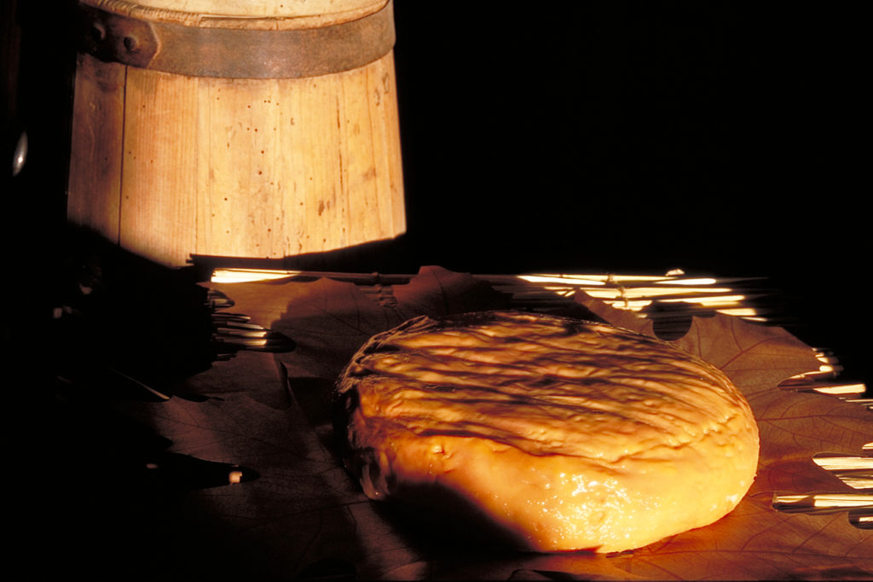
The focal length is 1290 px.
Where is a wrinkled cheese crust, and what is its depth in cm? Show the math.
Pixel: (546, 427)
Edges: (340, 396), (756, 459)
Size in pixels = √((756 − 340)² + (459 − 396)²) = 421 px
Real size ≈ 11.2 cm
Distance = focal length × real size / size in pixels = 1290 × 11.2 / 421 = 34.3 cm
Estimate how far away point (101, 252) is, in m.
0.474
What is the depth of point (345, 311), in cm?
44.2
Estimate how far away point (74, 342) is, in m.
0.420
